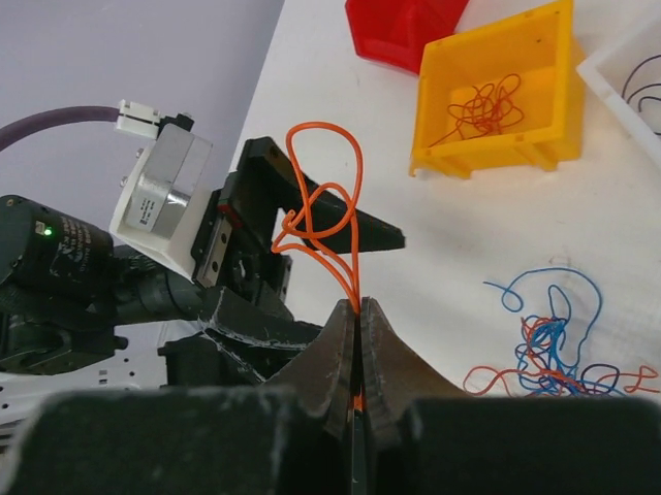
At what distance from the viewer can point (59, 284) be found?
254 mm

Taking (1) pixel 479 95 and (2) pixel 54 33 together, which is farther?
(2) pixel 54 33

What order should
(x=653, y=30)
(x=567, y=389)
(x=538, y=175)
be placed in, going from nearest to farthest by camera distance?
(x=653, y=30)
(x=567, y=389)
(x=538, y=175)

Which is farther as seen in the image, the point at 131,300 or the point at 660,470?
the point at 131,300

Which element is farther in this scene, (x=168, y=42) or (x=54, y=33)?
(x=168, y=42)

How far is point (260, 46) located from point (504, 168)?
0.582 meters

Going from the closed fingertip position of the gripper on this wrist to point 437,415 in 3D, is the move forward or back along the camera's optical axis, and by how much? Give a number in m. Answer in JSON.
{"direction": "back", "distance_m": 0.118}

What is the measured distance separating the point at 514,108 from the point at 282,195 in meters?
0.275

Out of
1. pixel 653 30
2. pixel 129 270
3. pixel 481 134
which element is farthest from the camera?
pixel 481 134

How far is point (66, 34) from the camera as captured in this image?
0.666m

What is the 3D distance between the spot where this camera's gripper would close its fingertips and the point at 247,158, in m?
0.167

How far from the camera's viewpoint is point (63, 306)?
0.886 feet

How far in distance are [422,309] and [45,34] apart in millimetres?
641

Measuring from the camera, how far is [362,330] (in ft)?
0.364

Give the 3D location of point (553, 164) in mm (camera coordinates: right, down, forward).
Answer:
(202, -75, 389)

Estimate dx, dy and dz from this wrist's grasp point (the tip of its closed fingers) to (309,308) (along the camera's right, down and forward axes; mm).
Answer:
(-37, 64, 460)

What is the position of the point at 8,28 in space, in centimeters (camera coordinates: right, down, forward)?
(-42.7, -29.3, 62.6)

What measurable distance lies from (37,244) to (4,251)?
0.018 meters

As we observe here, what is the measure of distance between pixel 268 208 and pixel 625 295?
0.958 feet

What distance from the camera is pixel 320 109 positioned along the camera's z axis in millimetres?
666

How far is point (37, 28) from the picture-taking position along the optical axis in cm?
64.5

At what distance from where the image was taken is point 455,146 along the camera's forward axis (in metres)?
0.396

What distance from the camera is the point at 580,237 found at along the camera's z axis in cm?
37.6

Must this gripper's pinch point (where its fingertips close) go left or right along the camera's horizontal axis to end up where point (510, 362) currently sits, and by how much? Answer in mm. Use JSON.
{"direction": "right", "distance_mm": 158}

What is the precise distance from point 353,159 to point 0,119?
1.606ft

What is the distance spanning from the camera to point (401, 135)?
544 mm

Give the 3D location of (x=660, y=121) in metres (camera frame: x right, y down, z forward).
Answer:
(0.271, -0.104, 0.345)
